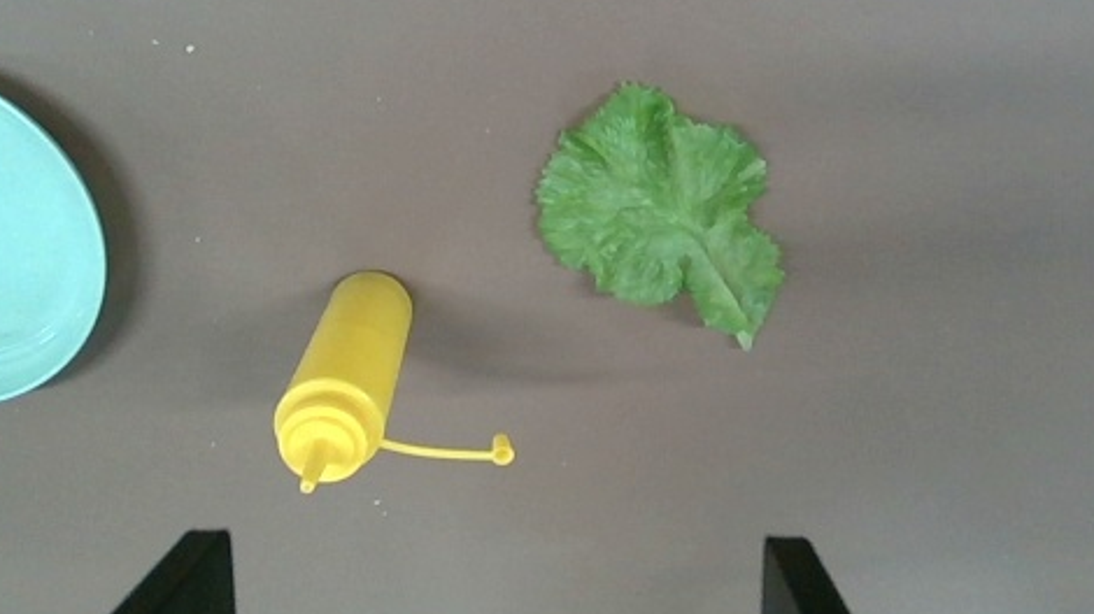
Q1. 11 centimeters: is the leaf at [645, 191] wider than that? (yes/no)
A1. Yes.

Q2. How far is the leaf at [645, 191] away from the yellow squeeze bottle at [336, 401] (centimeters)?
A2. 20.2 centimeters.

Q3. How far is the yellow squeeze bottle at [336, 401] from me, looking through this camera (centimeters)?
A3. 38.3 centimeters.

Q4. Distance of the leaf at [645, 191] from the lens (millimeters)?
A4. 494 millimeters.

